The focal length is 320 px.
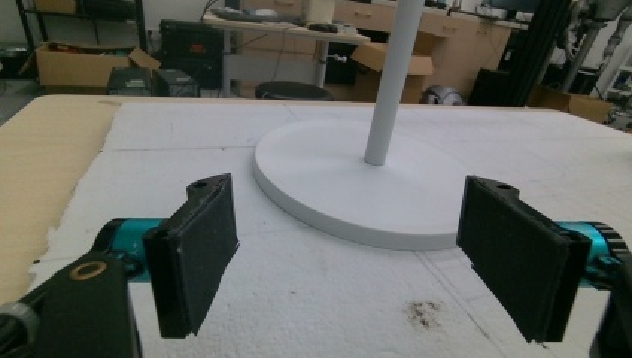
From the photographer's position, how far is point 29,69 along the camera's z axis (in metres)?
2.28

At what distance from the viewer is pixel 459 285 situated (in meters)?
0.19

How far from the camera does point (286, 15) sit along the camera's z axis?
175.0cm

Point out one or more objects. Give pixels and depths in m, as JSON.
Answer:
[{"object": "white mat", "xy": [298, 297], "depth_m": 0.165}, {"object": "white stand", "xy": [351, 185], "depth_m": 0.250}]

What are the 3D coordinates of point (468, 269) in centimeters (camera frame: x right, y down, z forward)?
(9.4, 5.6, 19.8)

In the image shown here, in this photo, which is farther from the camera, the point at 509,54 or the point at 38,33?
the point at 509,54

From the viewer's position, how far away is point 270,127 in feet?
1.20

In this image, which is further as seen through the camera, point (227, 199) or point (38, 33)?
point (38, 33)

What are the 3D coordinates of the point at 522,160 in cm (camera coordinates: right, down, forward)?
(24.3, -2.2, 37.9)

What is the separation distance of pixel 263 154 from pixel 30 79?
297.5 cm

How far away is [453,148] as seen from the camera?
0.38 m

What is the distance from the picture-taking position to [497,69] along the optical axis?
3.19 metres

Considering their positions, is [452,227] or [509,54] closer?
[452,227]

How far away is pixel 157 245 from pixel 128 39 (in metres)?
3.28

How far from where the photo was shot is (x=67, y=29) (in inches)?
101.62

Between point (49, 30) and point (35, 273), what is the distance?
10.969ft

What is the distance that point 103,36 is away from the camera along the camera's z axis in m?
2.67

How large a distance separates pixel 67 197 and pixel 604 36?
14.112 ft
